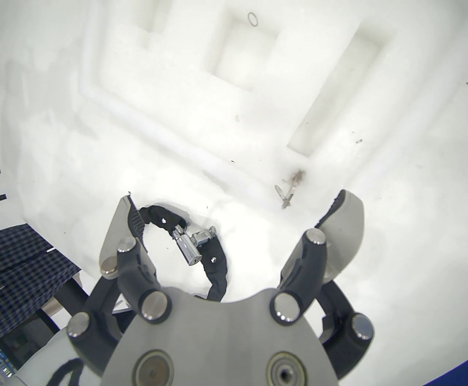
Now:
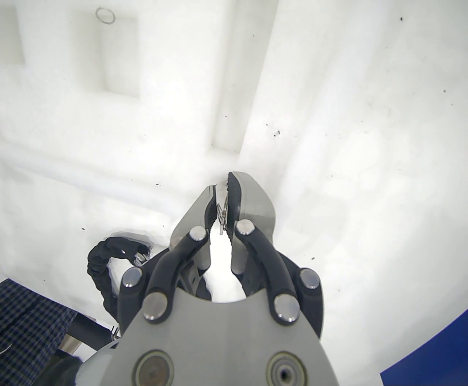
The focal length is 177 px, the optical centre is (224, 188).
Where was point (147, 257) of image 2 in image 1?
[185, 232]
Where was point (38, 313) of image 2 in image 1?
[37, 265]
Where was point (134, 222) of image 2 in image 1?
[181, 196]
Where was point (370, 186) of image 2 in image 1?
[410, 216]
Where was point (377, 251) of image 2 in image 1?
[399, 280]
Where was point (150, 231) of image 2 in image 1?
[192, 209]
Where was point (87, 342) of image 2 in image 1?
[67, 308]
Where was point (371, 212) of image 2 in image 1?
[405, 240]
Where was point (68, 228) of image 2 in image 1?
[114, 187]
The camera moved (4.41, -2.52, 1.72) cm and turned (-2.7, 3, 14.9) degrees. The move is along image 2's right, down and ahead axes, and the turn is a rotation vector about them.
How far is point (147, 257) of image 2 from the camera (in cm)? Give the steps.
Match in image 1: (185, 232)
Lens distortion: small
Without the rotation = (185, 232) rotated by (2.7, -3, -14.9) degrees = (187, 233)
Shift in x = 187 - 147 = 40 px
Pixels from centre = 187 - 224 = -37 px
Depth = (focal length · move right - pixels from centre · move ahead) / shift = (177 · 4.41 - (-37) · 1.72) / 40 = (780.57 - (-63.64)) / 40 = 844.21 / 40 = 21.1 cm
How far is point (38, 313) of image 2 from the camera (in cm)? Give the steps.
Match in image 1: (37, 265)
Lens distortion: too large to triangulate
Estimated depth ≈ 60.7 cm
